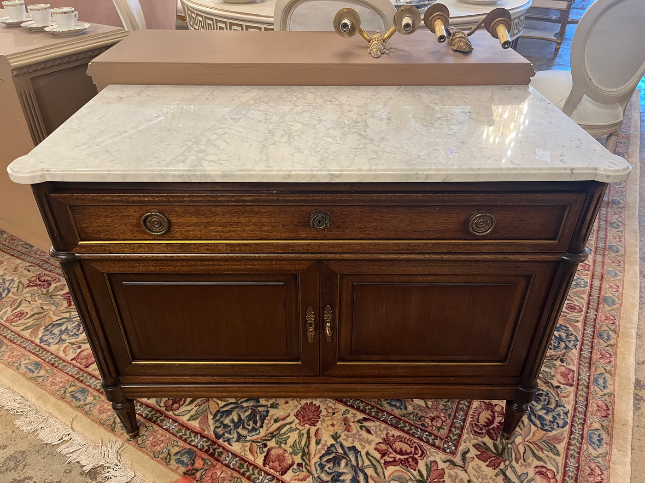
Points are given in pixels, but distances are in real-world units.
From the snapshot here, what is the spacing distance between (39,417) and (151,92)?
3.31 feet

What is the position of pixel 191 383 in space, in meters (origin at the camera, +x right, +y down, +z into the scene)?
(-0.34, 0.37, 1.17)

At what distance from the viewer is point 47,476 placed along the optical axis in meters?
1.21

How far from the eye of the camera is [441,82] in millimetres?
1188

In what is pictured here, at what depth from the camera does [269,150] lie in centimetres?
89

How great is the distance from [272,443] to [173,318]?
50 cm

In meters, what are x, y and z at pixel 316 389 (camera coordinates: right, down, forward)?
(-0.02, 0.39, 1.18)

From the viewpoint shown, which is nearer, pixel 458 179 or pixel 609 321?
pixel 458 179

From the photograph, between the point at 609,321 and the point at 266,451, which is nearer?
the point at 266,451

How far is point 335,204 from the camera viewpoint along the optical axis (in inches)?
35.0

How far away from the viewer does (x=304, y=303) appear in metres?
1.04

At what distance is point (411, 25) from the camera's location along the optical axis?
1.12 metres

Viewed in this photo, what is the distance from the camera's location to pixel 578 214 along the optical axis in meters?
0.89

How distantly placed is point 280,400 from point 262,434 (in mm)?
124

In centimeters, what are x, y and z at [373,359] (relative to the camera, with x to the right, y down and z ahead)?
(13, 30, 113)

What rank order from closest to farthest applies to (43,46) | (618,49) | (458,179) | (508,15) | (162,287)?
1. (458,179)
2. (162,287)
3. (508,15)
4. (43,46)
5. (618,49)

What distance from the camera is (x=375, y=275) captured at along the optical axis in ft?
3.27

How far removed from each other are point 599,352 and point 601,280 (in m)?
0.41

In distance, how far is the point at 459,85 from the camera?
3.90ft

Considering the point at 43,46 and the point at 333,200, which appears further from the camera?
the point at 43,46

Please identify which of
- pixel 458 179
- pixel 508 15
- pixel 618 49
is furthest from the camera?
pixel 618 49

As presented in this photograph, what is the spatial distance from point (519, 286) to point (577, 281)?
103cm

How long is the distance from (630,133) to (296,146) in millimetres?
2883
